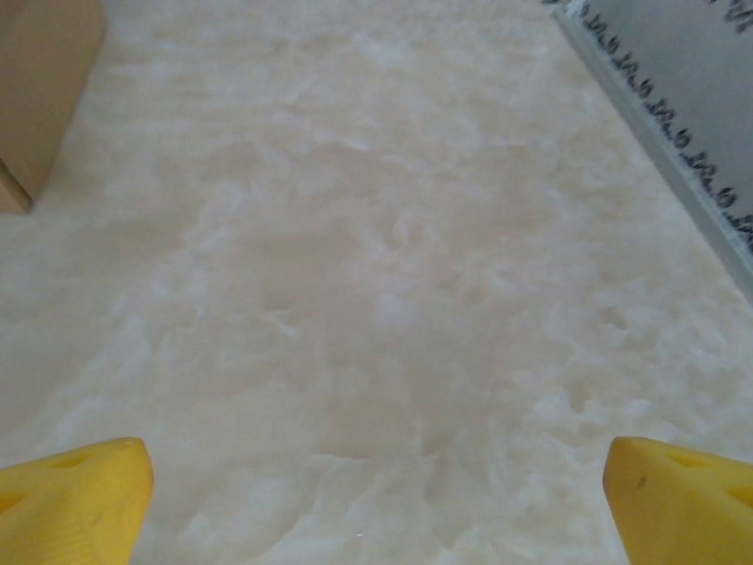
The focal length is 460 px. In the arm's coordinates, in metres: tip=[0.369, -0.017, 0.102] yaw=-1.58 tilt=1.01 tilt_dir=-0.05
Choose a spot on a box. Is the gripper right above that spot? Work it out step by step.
Box: at (51, 38)
Where the gripper would land: (360, 514)
Error right in the picture ≈ -0.168 m
Error up in the picture ≈ 0.218 m
Picture right, in the arm's axes = (cos(yaw), sin(yaw)) = (cos(-1.58), sin(-1.58)) = (-0.009, -1.000)
Picture up, in the arm's axes = (-sin(yaw), cos(yaw)) = (1.000, -0.009)
Move = error right × picture right + error up × picture up = -0.168 × (-0.009, -1.000) + 0.218 × (1.000, -0.009) = (0.220, 0.166) m
Goal = tip + move = (0.369, -0.017) + (0.220, 0.166) = (0.589, 0.149) m
Length of the move = √(0.220² + 0.166²) = 0.276 m
Lined up (within 0.02 m)? 0.276 ≥ 0.02, so no
